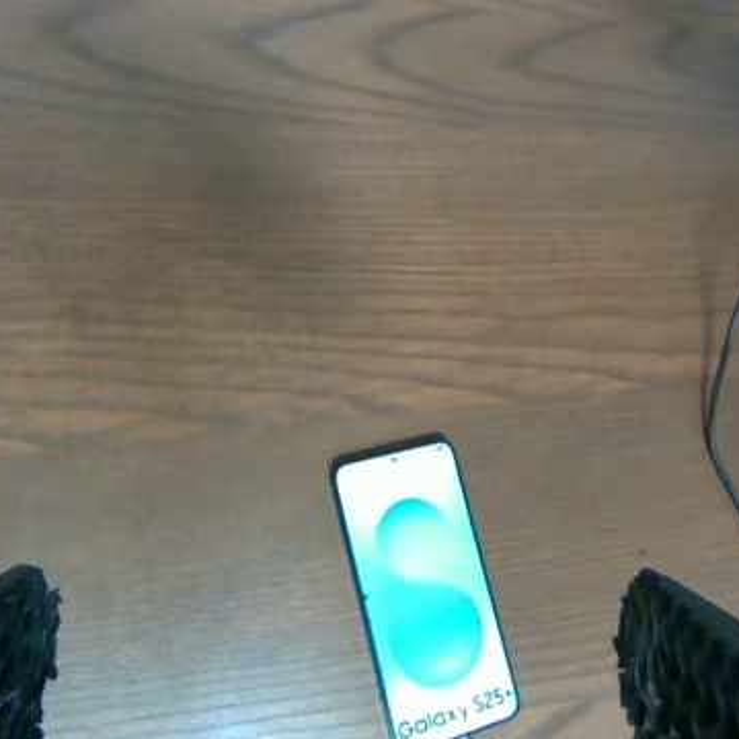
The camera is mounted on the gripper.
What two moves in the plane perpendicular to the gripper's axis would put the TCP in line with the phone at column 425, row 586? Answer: The gripper should go 1.8 in right and 7.8 in down.
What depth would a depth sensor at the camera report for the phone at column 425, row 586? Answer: Close to 14.6 in.
